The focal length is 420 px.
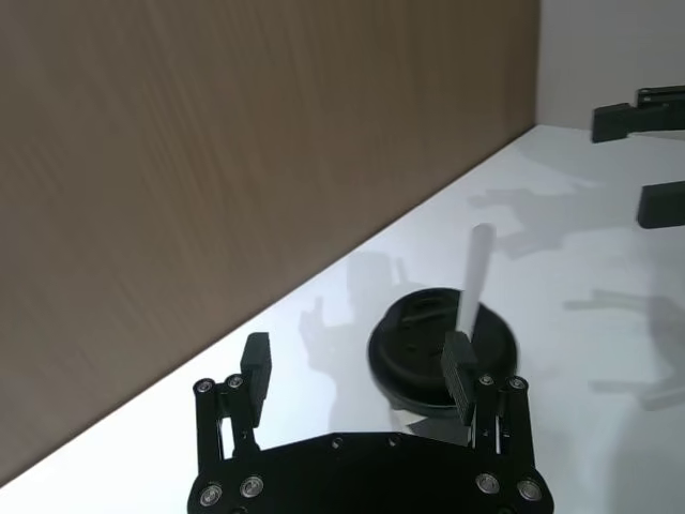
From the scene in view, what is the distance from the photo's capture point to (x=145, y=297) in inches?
14.96

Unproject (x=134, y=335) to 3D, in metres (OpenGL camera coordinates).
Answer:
(-0.191, -0.071, -0.386)

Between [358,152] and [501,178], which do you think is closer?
[358,152]

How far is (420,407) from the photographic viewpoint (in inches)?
9.75

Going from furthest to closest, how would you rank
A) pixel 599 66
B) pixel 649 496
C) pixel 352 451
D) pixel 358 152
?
pixel 599 66 → pixel 358 152 → pixel 649 496 → pixel 352 451

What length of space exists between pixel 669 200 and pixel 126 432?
41.8 centimetres

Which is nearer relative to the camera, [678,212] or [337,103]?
[678,212]

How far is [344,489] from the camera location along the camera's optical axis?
113 mm

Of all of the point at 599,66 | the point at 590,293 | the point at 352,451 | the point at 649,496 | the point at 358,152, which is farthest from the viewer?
the point at 599,66

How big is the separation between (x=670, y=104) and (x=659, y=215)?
3.43 inches

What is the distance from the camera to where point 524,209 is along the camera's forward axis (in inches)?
20.52

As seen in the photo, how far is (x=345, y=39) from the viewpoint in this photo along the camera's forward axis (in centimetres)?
42.8

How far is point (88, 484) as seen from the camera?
1.097ft

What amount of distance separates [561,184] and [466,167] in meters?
0.16

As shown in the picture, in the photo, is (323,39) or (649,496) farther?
(323,39)

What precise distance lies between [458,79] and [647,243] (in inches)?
12.28

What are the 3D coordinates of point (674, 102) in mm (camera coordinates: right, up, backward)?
(174, 82, -217)

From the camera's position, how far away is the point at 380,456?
0.12m

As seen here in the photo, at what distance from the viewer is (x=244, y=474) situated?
0.12 m

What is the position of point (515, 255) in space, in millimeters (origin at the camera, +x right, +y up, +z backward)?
(189, 4, -456)

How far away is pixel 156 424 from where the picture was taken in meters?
0.37

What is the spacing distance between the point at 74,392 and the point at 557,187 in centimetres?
58.2

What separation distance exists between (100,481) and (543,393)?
14.12 inches
